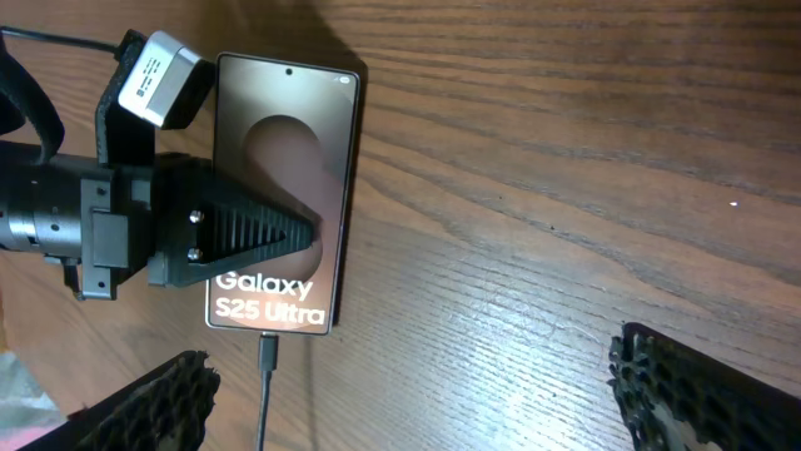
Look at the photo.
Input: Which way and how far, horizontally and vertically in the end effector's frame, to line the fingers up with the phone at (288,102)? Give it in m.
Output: left: 0.062 m / up: 0.038 m
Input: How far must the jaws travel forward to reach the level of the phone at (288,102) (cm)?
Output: 16.5 cm
